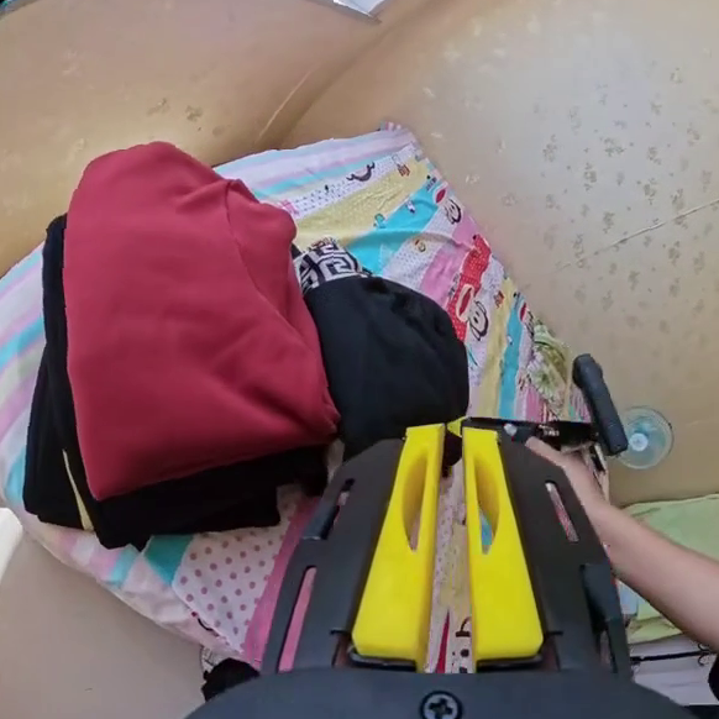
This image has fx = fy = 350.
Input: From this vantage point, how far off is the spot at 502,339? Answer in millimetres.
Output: 1362 millimetres
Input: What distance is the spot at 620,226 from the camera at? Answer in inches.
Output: 51.1 inches
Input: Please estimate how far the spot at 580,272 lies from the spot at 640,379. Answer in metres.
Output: 0.819 metres
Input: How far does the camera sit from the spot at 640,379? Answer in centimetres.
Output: 165.2 centimetres
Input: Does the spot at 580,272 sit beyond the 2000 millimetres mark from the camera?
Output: no
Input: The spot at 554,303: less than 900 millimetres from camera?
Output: no
